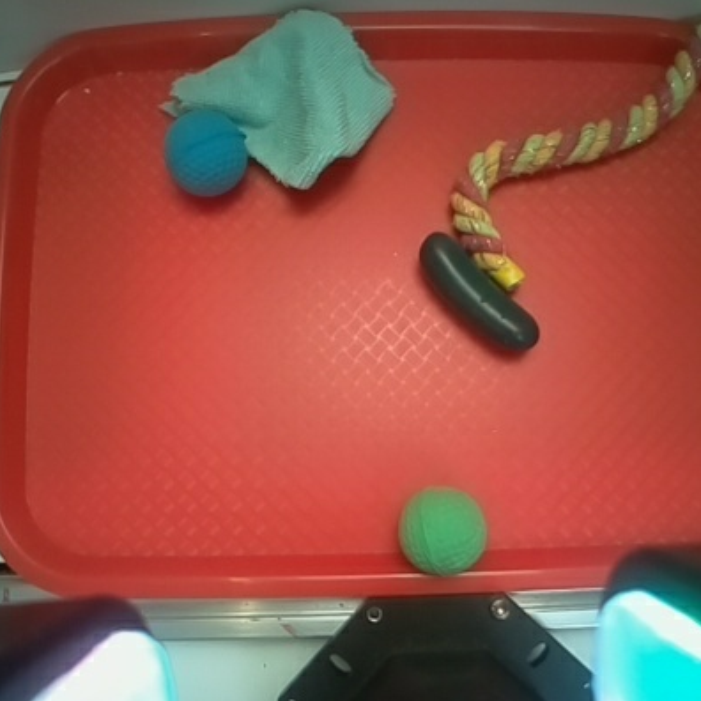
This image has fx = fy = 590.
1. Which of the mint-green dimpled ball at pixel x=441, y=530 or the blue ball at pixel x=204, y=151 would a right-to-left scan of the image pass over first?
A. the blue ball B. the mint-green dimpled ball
B
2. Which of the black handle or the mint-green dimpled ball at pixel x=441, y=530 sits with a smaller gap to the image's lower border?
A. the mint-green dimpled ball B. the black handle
A
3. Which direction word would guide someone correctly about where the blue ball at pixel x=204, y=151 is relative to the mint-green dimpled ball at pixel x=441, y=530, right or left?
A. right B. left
B
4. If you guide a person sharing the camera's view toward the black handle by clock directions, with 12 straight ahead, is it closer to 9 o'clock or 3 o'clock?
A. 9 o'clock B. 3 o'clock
B
